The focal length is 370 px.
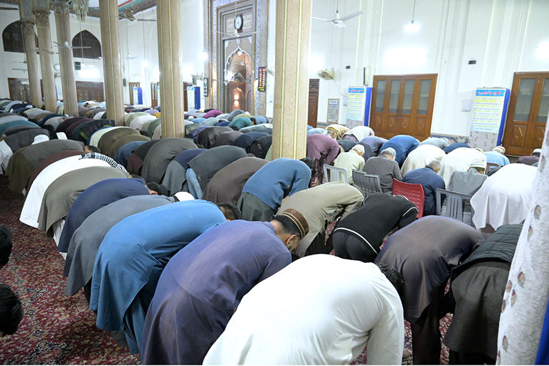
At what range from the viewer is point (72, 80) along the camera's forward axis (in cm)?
1111

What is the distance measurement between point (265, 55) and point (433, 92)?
5.96 metres

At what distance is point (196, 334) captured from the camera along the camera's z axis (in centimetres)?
156

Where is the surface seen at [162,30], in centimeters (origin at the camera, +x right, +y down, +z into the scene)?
(-182, -246, 592)

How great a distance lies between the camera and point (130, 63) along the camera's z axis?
2076 cm

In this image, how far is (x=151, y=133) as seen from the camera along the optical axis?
7.91 metres

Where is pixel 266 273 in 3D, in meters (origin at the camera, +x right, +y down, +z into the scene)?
(-0.04, 0.42, 1.69)

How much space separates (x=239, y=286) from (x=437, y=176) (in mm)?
2859

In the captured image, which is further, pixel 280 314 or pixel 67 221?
pixel 67 221

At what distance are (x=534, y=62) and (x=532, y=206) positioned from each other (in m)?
8.76

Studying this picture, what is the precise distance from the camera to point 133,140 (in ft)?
17.5

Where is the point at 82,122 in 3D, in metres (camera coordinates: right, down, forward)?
(-3.79, -1.19, 7.22)

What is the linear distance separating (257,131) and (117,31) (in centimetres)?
449

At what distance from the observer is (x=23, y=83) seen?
1825 centimetres

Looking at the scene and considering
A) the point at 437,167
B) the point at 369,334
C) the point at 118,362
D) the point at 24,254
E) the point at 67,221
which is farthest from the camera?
the point at 437,167

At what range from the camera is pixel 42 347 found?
2.23m

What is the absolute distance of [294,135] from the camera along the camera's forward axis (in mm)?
4105

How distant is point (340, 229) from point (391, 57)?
8796mm

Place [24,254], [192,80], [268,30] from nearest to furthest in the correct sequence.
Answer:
[24,254]
[268,30]
[192,80]

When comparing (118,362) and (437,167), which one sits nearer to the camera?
(118,362)

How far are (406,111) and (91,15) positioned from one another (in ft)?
56.8

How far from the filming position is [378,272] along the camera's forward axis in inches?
57.7

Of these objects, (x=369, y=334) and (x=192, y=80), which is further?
(x=192, y=80)
